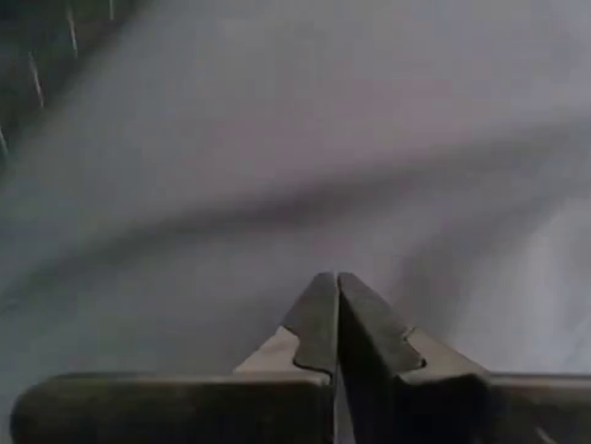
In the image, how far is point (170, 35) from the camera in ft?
0.372

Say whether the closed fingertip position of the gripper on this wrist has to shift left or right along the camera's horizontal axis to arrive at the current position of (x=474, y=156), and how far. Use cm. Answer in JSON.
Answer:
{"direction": "right", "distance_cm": 4.7}

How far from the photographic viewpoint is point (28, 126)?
0.107m

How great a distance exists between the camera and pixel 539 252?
129 mm

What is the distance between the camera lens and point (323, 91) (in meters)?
0.121

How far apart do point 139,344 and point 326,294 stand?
2.17 inches

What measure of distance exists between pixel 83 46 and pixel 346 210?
0.087 meters

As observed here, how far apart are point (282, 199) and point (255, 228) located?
0.012m

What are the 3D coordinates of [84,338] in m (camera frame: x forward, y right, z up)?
(0.105, -0.056, -0.031)

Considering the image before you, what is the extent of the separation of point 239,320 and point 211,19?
87 millimetres

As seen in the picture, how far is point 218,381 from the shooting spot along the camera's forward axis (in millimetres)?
34

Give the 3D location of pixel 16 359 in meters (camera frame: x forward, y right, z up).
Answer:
(0.102, -0.072, -0.036)

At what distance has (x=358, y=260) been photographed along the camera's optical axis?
121 mm

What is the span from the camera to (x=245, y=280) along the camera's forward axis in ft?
0.375

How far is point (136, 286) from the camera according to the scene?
109 millimetres

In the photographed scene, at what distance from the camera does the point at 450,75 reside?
128 millimetres

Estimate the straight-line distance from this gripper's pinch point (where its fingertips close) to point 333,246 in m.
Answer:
0.016

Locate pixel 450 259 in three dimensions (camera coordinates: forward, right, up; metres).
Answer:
(0.125, 0.048, -0.012)

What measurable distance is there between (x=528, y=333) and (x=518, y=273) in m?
0.019

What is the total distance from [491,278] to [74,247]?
0.124 meters

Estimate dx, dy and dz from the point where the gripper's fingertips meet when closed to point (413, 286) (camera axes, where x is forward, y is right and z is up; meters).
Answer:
(0.013, 0.026, -0.001)
